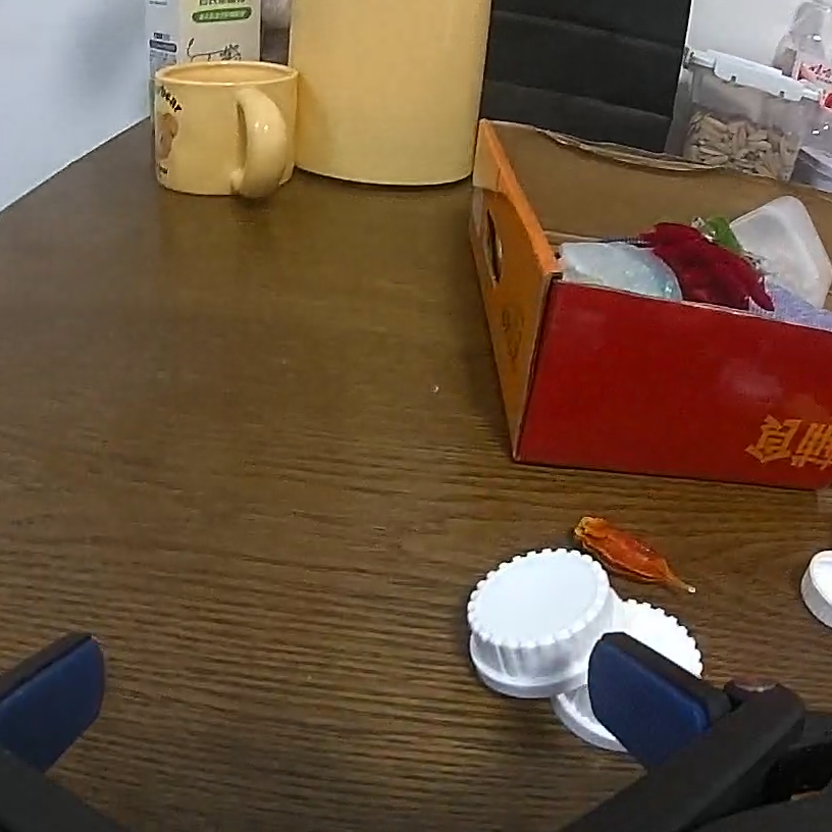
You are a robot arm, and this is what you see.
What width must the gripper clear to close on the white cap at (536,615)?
34 mm
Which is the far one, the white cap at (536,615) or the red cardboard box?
the red cardboard box
